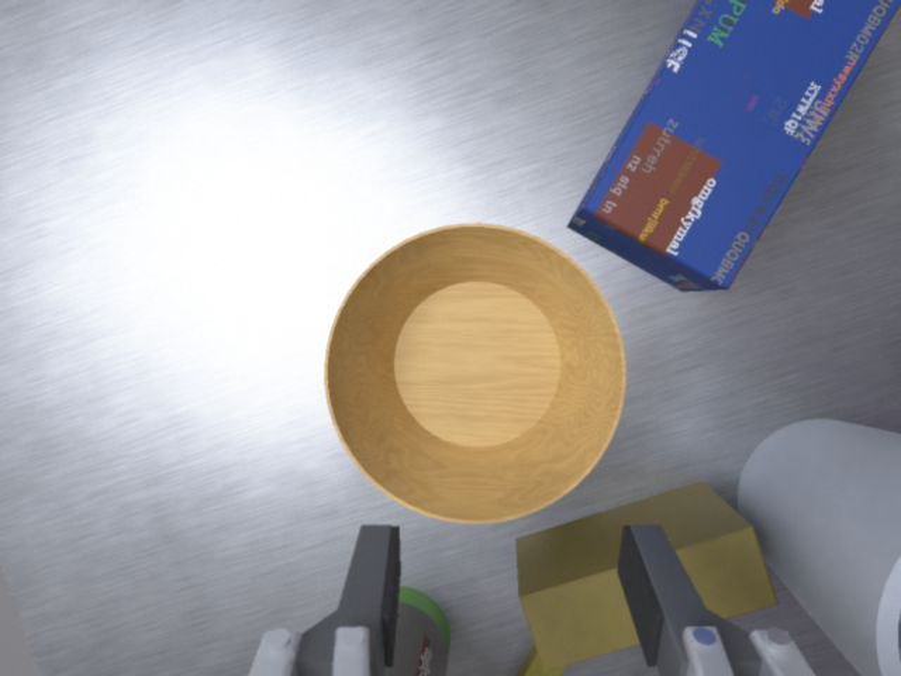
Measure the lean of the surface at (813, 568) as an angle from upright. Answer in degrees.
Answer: 2 deg
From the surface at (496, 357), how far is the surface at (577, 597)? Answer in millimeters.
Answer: 98 millimeters
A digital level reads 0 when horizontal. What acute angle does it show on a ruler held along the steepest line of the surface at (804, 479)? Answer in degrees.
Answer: 87 deg
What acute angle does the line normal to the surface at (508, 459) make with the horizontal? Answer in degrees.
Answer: 27 deg
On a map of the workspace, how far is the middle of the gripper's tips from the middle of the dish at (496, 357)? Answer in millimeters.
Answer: 40 millimeters
